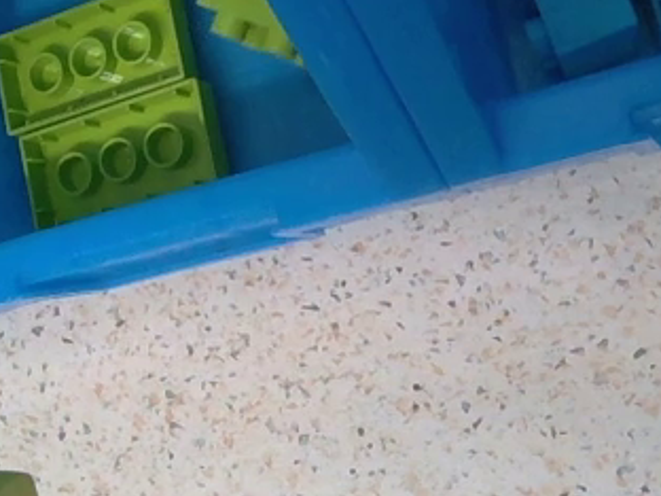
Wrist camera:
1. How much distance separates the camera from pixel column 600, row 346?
Looks like 21.5 cm.
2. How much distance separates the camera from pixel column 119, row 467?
Looks like 26.7 cm.
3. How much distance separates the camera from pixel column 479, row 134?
Looks like 15.9 cm.
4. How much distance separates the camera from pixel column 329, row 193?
Looks like 18.2 cm.
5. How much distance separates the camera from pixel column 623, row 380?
Looks like 21.3 cm.
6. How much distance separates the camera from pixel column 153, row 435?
Looks like 26.3 cm.
